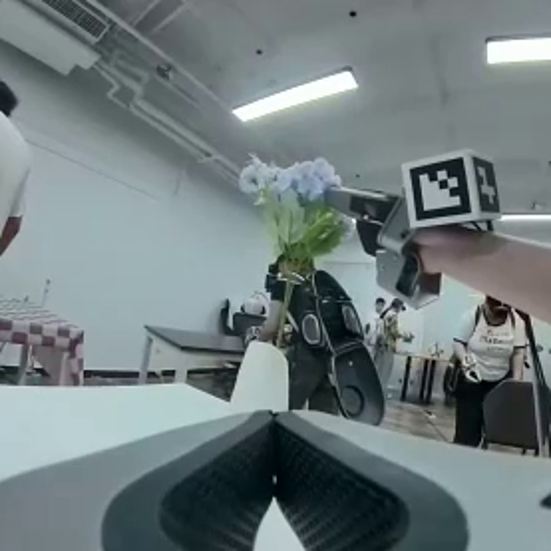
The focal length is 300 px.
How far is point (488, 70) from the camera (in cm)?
228.9
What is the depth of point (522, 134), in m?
2.958
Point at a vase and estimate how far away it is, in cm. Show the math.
Pixel: (261, 372)
Edge pixels: (237, 375), (287, 375)
Span in pixels = 287 - 237 = 50 px
Real span: about 5.9 cm
Depth = focal length * real span / span in pixels = 300 * 5.9 / 50 = 35.4 cm
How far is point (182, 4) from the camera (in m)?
2.022
